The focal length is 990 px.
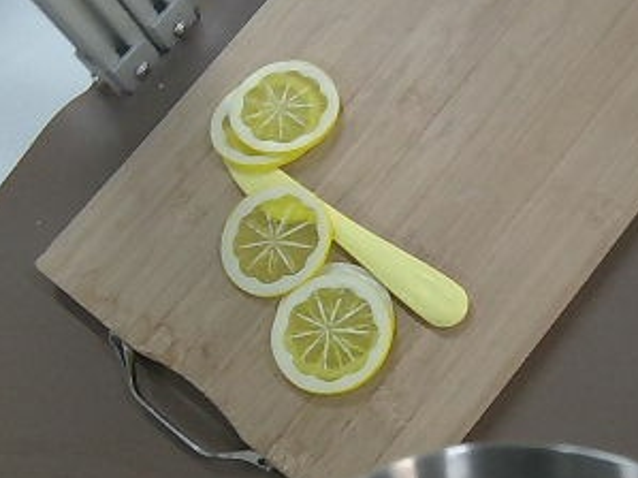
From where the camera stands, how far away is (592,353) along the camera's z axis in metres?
0.440

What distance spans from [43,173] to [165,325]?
0.453 ft

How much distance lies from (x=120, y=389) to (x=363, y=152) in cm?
17.1

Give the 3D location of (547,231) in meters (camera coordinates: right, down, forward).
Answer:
(0.106, -0.004, 0.455)

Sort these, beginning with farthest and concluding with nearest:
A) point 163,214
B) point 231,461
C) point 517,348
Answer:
1. point 163,214
2. point 231,461
3. point 517,348

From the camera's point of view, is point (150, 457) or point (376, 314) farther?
point (150, 457)

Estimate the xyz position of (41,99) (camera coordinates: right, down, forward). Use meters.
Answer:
(-0.198, -0.099, 0.754)

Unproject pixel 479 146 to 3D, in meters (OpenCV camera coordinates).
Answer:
(0.078, -0.045, 0.486)

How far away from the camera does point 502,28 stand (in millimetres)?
510

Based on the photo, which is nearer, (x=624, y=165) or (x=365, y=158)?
(x=624, y=165)

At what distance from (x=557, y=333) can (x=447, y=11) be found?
0.184 m

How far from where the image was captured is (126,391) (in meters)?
0.508

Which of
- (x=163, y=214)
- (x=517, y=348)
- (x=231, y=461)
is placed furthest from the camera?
(x=163, y=214)

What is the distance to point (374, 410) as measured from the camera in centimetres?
44.3

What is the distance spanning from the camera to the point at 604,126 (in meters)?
0.469

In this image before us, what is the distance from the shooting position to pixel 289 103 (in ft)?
1.705

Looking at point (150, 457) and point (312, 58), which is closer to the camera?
point (150, 457)

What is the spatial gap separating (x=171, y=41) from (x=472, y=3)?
172 mm

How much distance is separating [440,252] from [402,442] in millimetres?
93

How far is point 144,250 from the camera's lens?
0.519 meters

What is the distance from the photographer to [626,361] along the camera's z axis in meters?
0.433

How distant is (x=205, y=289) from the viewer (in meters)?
0.498

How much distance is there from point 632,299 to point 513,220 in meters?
0.067
